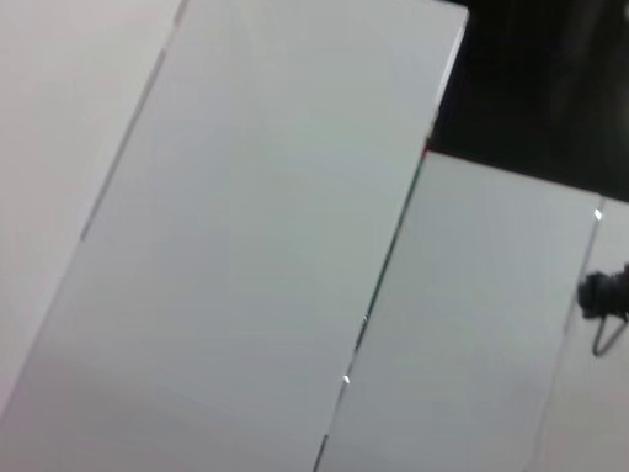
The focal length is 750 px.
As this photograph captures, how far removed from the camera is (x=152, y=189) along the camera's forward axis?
3.442 feet

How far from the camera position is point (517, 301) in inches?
52.89

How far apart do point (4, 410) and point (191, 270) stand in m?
0.299

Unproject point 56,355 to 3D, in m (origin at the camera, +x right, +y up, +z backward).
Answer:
(-0.344, -0.159, -0.992)

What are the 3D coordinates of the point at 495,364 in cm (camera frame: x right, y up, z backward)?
(31.5, -22.4, -131.1)

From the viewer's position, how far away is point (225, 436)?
0.975 m

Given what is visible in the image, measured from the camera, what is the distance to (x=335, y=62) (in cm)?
109.0

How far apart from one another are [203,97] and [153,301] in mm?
300

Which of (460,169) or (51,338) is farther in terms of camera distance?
(460,169)

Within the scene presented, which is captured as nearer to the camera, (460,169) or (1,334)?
(1,334)

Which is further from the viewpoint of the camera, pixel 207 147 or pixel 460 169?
pixel 460 169

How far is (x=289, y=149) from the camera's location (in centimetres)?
106.2

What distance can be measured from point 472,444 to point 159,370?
1.878ft

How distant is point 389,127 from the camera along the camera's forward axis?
1070mm

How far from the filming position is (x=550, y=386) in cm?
130.0

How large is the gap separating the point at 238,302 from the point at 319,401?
17.2cm

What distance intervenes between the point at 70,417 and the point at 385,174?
53.6cm

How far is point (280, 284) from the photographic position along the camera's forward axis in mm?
1023

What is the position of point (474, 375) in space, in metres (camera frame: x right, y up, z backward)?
(0.277, -0.242, -1.303)

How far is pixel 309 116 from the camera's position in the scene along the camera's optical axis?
1072mm

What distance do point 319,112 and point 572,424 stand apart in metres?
0.687
